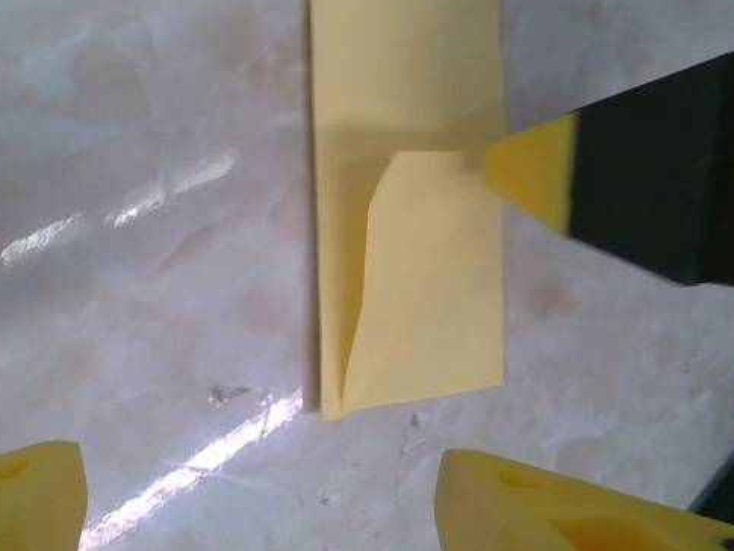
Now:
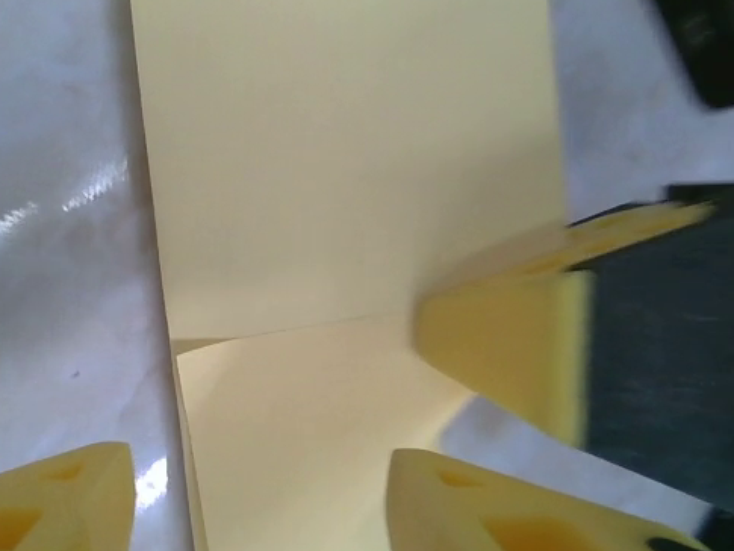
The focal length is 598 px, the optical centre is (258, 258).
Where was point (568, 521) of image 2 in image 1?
on the gripper
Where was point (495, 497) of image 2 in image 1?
on the gripper
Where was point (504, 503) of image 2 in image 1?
on the gripper
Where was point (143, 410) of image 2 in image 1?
[288, 212]
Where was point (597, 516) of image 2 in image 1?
on the gripper
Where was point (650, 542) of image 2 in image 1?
on the gripper
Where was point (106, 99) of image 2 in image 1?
out of view
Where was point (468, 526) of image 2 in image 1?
on the gripper
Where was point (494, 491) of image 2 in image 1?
on the gripper
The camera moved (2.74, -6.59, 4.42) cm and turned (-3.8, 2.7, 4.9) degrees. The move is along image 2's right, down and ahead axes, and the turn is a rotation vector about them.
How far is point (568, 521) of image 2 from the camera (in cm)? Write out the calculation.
Match in image 1: it moves with the camera, so can't triangulate
Estimated depth ≈ 6.9 cm
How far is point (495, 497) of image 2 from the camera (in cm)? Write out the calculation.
Match in image 1: it moves with the camera, so can't triangulate
Estimated depth ≈ 7.3 cm
